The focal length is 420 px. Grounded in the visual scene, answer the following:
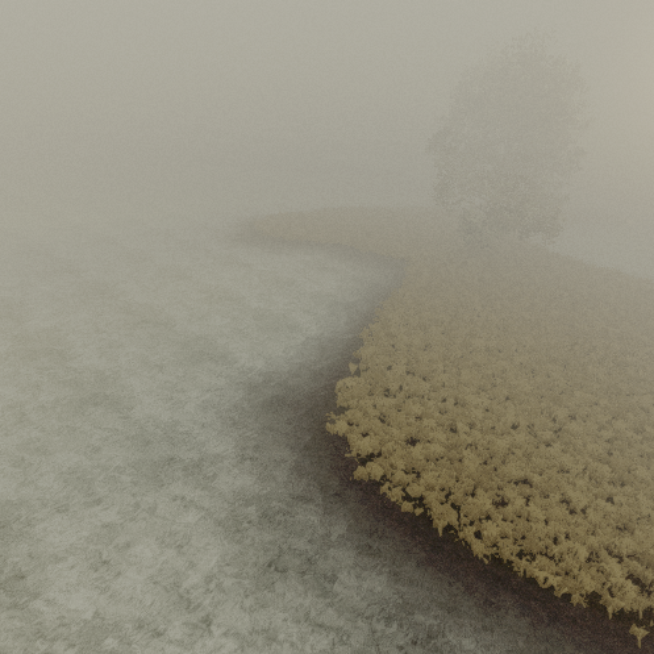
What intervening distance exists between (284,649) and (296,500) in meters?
4.05

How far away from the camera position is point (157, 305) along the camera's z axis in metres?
25.2

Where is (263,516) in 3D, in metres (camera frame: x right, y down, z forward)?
(-1.87, 5.66, 12.71)

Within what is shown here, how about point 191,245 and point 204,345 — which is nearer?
point 204,345

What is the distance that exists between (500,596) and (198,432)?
10.9 meters

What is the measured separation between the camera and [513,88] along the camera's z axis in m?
34.8

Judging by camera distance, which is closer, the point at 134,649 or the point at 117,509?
the point at 134,649

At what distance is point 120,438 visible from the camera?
1524cm

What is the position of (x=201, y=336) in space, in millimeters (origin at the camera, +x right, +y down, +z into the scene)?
(-6551, 472, 22368)

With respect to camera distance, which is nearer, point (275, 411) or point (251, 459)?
point (251, 459)

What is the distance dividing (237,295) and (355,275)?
32.5 feet

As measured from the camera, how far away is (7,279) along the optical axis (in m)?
26.6

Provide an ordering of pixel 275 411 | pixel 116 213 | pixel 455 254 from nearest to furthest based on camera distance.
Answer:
pixel 275 411, pixel 455 254, pixel 116 213

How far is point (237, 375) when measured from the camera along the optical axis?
1923 cm

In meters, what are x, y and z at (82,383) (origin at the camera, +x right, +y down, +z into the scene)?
(-10.24, 2.36, 17.97)

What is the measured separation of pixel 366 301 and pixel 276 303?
5.99m

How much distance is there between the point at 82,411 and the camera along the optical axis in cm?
1642

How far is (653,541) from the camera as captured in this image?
11958 millimetres

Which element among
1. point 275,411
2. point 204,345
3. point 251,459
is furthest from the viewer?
point 204,345

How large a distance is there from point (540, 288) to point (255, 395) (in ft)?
85.1

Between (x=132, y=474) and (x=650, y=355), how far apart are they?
86.8 ft
